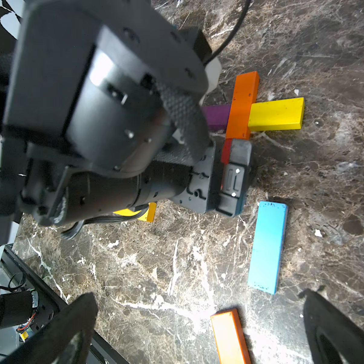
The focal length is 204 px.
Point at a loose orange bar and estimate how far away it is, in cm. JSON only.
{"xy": [228, 337], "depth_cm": 21.8}
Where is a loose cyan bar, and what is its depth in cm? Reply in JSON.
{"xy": [267, 245], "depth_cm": 21.6}
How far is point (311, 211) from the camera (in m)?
0.21
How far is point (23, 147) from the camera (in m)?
0.09
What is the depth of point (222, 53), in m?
0.33
